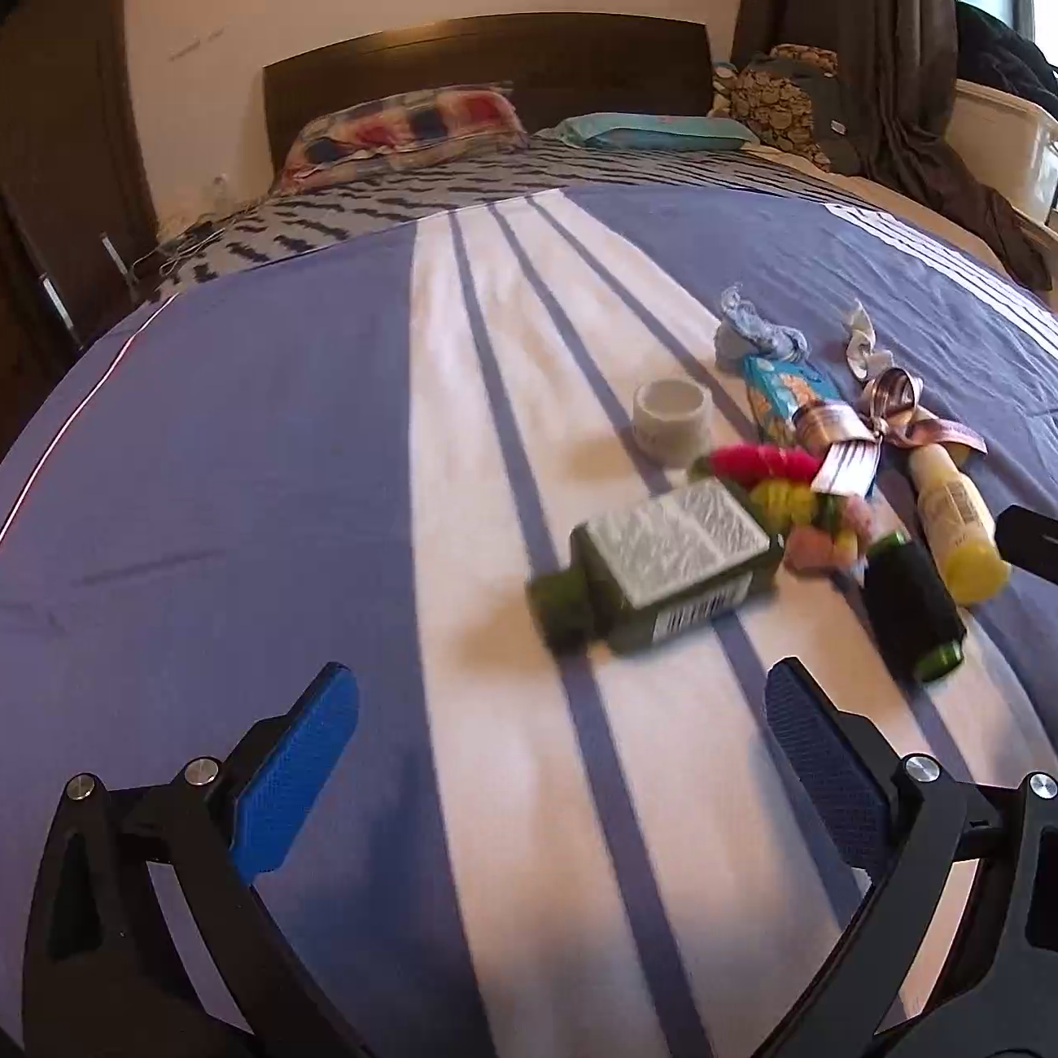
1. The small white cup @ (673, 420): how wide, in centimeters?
3.1 cm
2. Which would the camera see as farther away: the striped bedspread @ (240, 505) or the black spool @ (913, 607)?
The striped bedspread
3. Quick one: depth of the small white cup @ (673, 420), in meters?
0.184 m
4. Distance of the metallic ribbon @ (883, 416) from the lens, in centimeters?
19.4 cm
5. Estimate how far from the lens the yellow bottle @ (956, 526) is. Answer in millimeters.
146 mm
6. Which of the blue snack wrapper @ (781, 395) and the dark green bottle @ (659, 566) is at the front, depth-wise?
The dark green bottle
